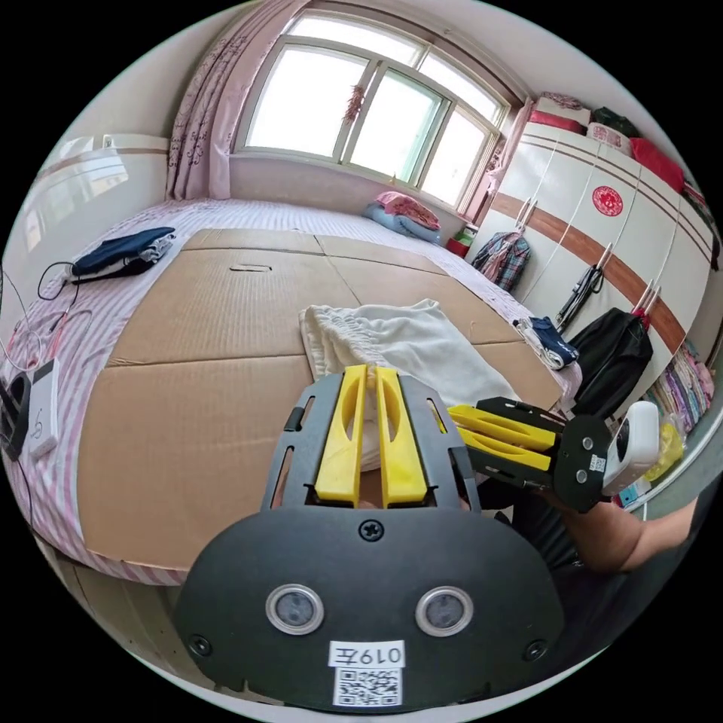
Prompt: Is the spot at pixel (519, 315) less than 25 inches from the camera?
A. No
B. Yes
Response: A

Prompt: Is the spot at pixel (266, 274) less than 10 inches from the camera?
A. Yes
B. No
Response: B

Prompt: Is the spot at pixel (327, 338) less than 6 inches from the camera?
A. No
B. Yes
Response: A

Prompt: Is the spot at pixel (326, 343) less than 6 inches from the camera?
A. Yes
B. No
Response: B

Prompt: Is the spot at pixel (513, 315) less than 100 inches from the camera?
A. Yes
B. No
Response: A

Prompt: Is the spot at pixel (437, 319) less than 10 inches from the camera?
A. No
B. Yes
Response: A

